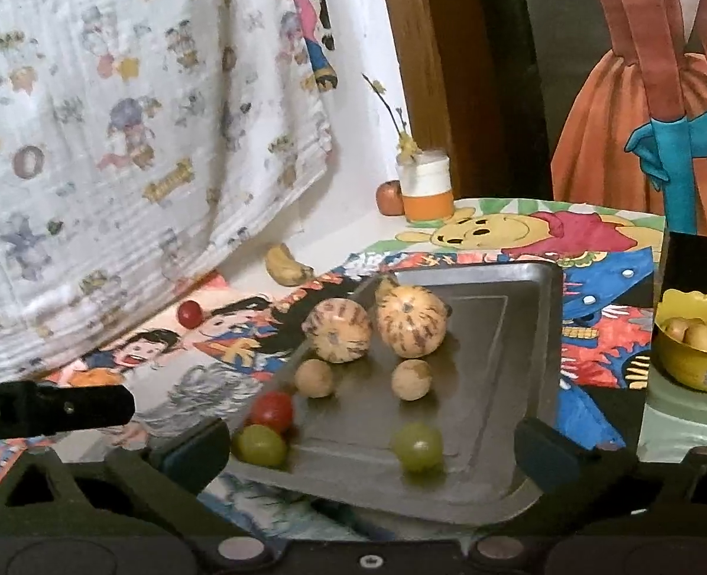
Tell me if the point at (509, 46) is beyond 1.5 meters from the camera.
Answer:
no
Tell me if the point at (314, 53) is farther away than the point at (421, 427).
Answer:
yes
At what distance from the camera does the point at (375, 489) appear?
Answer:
0.216 meters
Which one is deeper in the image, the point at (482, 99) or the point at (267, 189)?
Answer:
the point at (482, 99)
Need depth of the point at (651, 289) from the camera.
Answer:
0.321 meters
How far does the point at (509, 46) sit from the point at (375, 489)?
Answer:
0.839 meters
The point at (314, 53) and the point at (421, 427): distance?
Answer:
0.612 meters
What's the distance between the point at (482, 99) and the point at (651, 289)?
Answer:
0.566 meters
